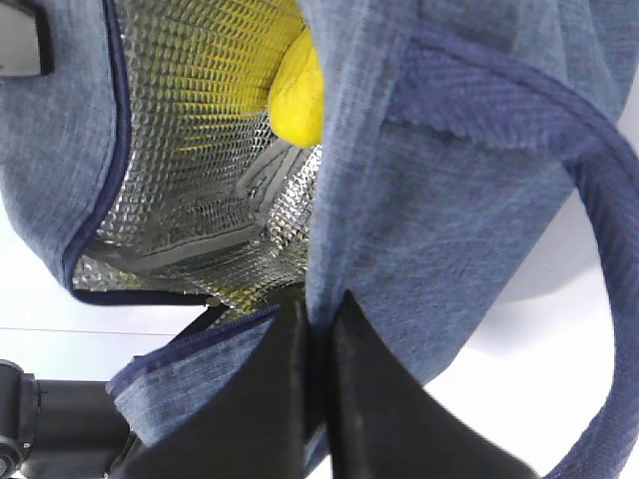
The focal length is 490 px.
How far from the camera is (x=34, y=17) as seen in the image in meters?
0.154

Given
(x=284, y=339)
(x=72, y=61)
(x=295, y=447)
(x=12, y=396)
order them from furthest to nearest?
(x=12, y=396) → (x=72, y=61) → (x=284, y=339) → (x=295, y=447)

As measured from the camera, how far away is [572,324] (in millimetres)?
210

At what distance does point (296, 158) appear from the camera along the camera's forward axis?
0.301m

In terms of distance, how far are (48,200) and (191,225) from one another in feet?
0.271

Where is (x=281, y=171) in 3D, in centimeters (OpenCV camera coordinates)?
(-2.5, -3.1, 30.3)

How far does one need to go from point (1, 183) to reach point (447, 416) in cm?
17.5

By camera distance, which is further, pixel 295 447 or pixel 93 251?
pixel 93 251

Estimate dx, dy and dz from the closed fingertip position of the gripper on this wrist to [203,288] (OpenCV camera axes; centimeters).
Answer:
(-5.7, 0.7, 11.7)

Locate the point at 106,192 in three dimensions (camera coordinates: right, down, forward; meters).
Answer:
(-0.076, -0.010, 0.174)

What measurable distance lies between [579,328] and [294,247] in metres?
0.163

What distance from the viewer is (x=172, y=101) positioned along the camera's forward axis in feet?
0.676

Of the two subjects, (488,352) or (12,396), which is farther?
(12,396)

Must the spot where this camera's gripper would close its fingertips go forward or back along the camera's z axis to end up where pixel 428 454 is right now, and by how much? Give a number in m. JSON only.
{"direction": "back", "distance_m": 0.062}

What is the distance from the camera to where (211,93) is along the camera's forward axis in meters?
0.228

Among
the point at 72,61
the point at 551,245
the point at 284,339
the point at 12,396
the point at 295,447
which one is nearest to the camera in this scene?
the point at 295,447

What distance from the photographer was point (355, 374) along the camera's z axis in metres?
0.081

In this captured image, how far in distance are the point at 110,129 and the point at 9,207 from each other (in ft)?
0.169

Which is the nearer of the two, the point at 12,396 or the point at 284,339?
the point at 284,339

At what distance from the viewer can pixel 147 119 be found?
0.196m

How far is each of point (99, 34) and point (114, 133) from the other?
3.1cm

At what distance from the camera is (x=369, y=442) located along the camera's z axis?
62 millimetres

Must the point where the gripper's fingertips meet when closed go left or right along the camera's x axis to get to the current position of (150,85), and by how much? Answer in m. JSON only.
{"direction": "left", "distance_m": 0.065}

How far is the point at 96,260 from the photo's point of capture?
0.629 feet

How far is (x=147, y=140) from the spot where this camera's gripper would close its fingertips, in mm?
121

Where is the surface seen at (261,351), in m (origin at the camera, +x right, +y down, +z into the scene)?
(-0.011, 0.023, 0.088)

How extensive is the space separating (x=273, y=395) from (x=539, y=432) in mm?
185
